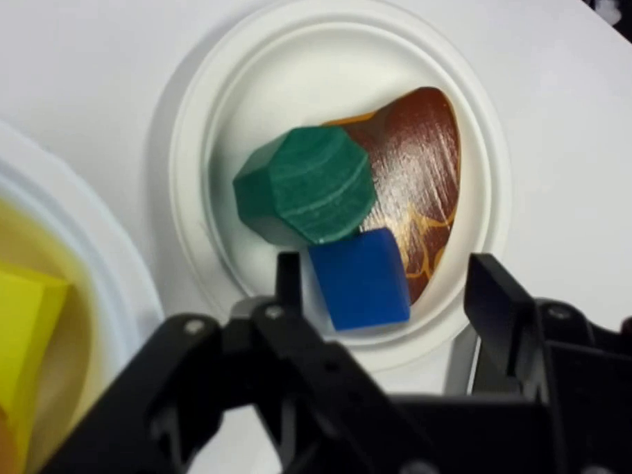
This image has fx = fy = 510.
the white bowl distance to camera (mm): 125
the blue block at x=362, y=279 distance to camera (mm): 193
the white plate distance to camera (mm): 206
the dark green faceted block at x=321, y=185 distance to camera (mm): 168
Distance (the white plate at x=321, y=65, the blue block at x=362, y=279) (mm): 88
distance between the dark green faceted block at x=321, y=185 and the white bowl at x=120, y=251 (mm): 70
